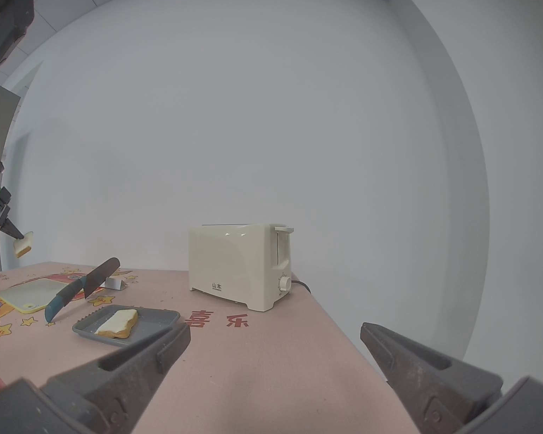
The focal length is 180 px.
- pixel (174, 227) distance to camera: 24.1 inches.
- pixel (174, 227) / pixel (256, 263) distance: 17.3 inches.
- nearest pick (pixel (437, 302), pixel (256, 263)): Pixel (256, 263).
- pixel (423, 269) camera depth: 27.4 inches.
